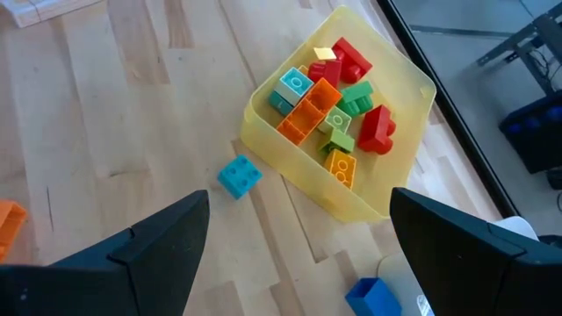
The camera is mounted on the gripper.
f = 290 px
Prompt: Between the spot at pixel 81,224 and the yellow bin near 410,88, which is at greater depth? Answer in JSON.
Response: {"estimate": "yellow bin near 410,88"}

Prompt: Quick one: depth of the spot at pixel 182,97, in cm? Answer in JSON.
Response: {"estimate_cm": 31.6}

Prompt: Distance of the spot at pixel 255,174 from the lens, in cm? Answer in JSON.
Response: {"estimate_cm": 29.1}

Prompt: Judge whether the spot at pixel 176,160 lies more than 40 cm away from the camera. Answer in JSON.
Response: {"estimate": false}

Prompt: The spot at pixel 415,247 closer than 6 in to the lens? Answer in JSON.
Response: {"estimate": true}

